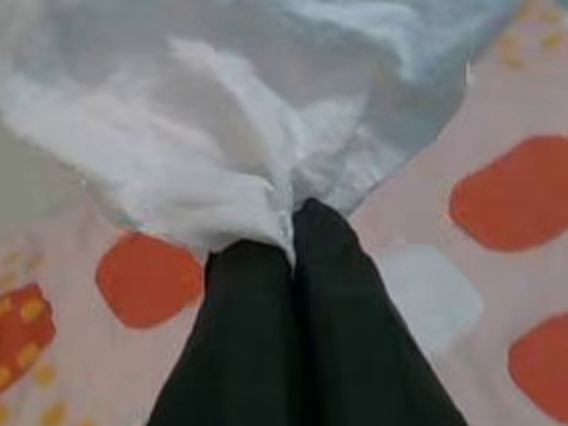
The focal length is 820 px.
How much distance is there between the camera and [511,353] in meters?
0.290

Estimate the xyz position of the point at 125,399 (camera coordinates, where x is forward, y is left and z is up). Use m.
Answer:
(0.288, 0.056, -0.065)

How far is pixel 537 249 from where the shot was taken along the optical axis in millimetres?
321

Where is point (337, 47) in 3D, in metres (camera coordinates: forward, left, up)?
(0.110, -0.007, 0.023)

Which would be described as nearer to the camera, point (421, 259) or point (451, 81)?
point (451, 81)

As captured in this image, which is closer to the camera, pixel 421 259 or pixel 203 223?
pixel 203 223

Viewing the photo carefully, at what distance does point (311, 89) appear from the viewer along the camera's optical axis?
112 millimetres

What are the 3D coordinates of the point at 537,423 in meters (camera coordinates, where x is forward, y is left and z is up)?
(0.275, -0.081, -0.067)

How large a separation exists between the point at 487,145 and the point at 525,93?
4.6 centimetres

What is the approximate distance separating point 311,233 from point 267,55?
2.8 cm

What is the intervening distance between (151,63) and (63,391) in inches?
8.20

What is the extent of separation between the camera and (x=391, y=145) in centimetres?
11.6

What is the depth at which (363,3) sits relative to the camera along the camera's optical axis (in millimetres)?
111

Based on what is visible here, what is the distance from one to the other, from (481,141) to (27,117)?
280mm

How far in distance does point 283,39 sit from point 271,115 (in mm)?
11

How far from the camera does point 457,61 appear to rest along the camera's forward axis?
0.112 m

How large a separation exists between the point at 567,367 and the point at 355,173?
0.660 feet

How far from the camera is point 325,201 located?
4.35 inches

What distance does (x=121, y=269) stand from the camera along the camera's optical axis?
0.329 meters

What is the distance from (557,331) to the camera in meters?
0.296
